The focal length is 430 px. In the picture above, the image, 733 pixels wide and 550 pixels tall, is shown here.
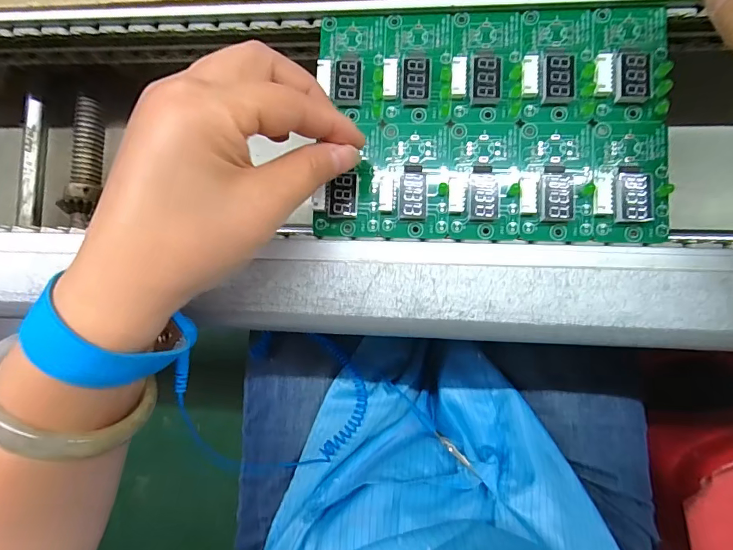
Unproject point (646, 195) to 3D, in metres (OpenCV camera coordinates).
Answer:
(0.142, -0.041, 0.218)

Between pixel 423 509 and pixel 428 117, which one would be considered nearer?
pixel 428 117

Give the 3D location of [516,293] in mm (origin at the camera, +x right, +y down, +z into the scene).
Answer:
(74, 9, 214)

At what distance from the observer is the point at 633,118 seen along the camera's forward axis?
8.79 inches

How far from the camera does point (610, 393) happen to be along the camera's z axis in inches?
14.72

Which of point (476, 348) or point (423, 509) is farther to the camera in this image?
point (476, 348)

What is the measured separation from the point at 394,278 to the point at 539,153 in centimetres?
10.2

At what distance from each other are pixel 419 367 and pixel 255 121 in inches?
13.01

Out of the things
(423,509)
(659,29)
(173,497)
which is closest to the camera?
(659,29)

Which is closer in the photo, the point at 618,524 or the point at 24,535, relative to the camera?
the point at 24,535

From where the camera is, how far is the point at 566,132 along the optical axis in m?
0.225

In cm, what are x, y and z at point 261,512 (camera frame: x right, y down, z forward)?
(-9.3, 21.1, 39.2)

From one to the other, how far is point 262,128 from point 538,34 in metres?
0.163

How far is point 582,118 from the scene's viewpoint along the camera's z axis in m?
0.224

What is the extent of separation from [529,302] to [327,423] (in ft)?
0.774

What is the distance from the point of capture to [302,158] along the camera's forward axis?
0.188 meters

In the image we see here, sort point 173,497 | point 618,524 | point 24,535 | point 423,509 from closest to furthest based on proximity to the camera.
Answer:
point 24,535, point 423,509, point 618,524, point 173,497

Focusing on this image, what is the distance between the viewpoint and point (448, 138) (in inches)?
9.13

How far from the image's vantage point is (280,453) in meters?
0.393

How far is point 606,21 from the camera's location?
225mm

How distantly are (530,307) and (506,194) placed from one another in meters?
0.060

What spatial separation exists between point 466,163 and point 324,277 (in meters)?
0.097

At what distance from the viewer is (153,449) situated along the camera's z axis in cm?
113.5
